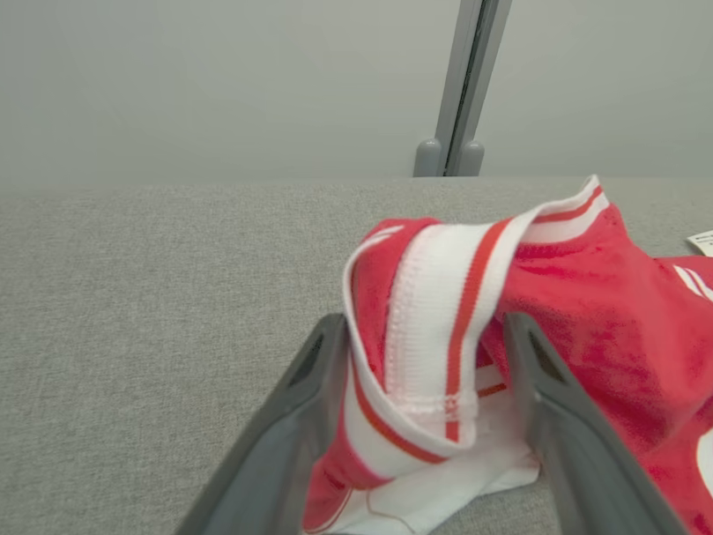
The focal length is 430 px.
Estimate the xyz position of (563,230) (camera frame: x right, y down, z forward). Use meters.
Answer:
(0.061, -0.011, 0.121)

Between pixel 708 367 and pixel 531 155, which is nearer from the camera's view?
pixel 708 367

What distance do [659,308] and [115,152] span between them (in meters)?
0.685

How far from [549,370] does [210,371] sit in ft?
0.575

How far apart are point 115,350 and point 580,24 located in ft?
2.197

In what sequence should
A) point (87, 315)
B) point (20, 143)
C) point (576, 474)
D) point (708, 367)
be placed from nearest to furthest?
point (576, 474) < point (708, 367) < point (87, 315) < point (20, 143)

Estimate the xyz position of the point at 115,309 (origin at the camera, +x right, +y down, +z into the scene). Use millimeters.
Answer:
(-125, 23, 248)

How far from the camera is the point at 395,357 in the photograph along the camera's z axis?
0.326ft

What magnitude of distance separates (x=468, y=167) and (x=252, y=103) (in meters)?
0.341

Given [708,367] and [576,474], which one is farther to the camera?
[708,367]

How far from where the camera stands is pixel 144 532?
0.542 feet

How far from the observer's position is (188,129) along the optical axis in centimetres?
62.9

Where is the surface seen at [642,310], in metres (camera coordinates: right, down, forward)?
(0.085, 0.013, 0.116)

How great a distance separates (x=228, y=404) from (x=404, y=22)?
0.527 m

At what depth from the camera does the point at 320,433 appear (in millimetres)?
83

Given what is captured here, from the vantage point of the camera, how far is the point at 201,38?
0.553 meters

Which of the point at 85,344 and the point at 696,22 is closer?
the point at 85,344

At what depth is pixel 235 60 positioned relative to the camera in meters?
0.573

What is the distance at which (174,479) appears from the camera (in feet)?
0.588

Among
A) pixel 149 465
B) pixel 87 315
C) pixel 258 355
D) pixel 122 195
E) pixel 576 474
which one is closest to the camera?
pixel 576 474

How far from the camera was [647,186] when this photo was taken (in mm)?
392

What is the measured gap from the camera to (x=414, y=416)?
0.320 ft

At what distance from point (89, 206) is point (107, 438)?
0.190 m
